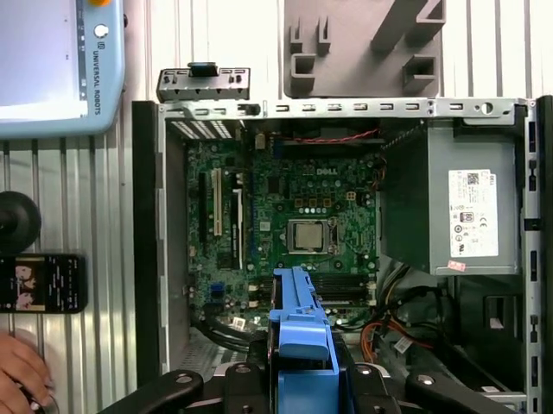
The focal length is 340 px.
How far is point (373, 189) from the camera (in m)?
0.443
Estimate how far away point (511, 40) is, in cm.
46.1
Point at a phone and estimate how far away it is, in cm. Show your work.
Position in the image: (39, 284)
Opposite edges: (44, 254), (44, 312)
Span in the image = 312 - 254 = 58 px
Real span: about 7.8 cm
Depth = focal length * real span / span in the image = 340 * 7.8 / 58 = 45.7 cm
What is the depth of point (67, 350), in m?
0.461
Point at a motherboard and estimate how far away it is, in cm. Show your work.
Position in the image: (268, 210)
Opposite edges: (188, 232), (375, 230)
Span in the image = sqrt((375 - 188)^2 + (232 - 230)^2) = 187 px
Real span: about 24.3 cm
Depth = focal length * real span / span in the image = 340 * 24.3 / 187 = 44.2 cm
